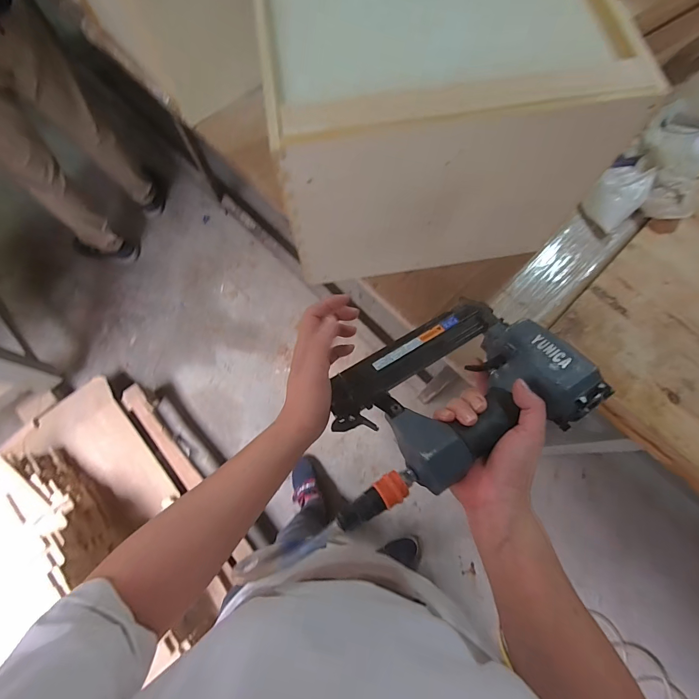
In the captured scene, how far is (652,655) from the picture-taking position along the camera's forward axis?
43.16 inches

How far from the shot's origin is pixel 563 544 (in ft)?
3.87

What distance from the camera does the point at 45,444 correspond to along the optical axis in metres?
1.19

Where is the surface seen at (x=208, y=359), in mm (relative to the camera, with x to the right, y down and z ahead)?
(-538, 38, 1403)

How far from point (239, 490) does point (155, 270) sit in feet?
4.73

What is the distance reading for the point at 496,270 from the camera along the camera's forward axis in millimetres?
608

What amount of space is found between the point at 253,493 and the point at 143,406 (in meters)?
1.08

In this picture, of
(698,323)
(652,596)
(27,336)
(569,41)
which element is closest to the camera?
(569,41)

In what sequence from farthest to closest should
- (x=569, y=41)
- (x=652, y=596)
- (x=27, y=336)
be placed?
(x=27, y=336)
(x=652, y=596)
(x=569, y=41)

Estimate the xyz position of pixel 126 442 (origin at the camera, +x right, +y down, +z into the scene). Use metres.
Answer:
(-0.717, 0.300, 1.184)

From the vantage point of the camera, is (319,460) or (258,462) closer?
(258,462)

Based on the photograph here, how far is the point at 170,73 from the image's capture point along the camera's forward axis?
641mm

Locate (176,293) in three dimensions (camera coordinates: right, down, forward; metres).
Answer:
(-0.693, -0.226, 1.473)

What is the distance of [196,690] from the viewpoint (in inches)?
7.65

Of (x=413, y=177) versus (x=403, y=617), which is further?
(x=413, y=177)

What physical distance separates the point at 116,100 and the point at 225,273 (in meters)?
0.98

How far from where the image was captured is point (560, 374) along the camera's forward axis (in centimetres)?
33.9

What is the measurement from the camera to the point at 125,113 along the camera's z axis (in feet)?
5.47

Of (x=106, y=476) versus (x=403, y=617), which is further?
(x=106, y=476)

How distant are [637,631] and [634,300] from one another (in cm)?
118.3

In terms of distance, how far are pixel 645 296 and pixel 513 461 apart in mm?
458

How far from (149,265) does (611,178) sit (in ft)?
5.04

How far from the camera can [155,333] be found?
4.675 ft
